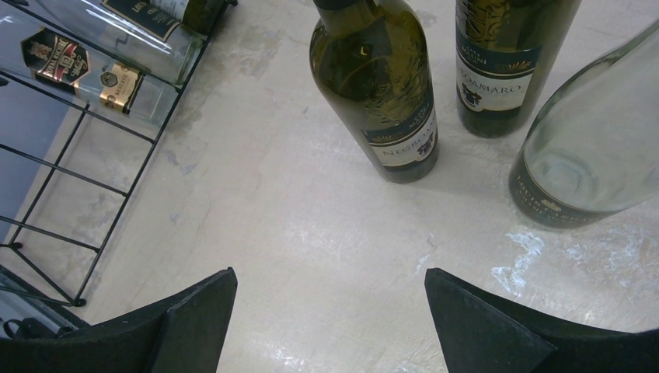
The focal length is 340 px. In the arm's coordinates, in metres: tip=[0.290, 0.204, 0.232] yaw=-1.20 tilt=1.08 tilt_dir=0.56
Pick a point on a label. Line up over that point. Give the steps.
Label: at (120, 79)
Spot straight below the gripper: (405, 288)
Error right in the image ≈ -0.339 m
Error up in the image ≈ 0.268 m
Image right, in the arm's axes = (cos(yaw), sin(yaw)) = (cos(-1.20), sin(-1.20)) = (0.362, -0.932)
Image up, in the arm's axes = (-sin(yaw), cos(yaw)) = (0.932, 0.362)
Move = error right × image right + error up × image up = -0.339 × (0.362, -0.932) + 0.268 × (0.932, 0.362) = (0.127, 0.413) m
Target = tip + move = (0.290, 0.204) + (0.127, 0.413) = (0.417, 0.617) m
Distance to move = √(0.127² + 0.413²) = 0.432 m
Already lined up (within 0.02 m)? 0.432 ≥ 0.02, so no
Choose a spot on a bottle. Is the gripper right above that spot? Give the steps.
Bottle: at (367, 50)
Spot straight below the gripper: (405, 288)
Error right in the image ≈ 0.020 m (measured parallel to the ground, though from here the point appears left of the landing spot)
Error up in the image ≈ 0.117 m
Image right, in the arm's axes = (cos(yaw), sin(yaw)) = (cos(-1.20), sin(-1.20)) = (0.362, -0.932)
Image up, in the arm's axes = (-sin(yaw), cos(yaw)) = (0.932, 0.362)
Move = error right × image right + error up × image up = 0.020 × (0.362, -0.932) + 0.117 × (0.932, 0.362) = (0.116, 0.024) m
Target = tip + move = (0.290, 0.204) + (0.116, 0.024) = (0.406, 0.228) m
Distance to move = √(0.116² + 0.024²) = 0.118 m
Lined up (within 0.02 m)? 0.118 ≥ 0.02, so no
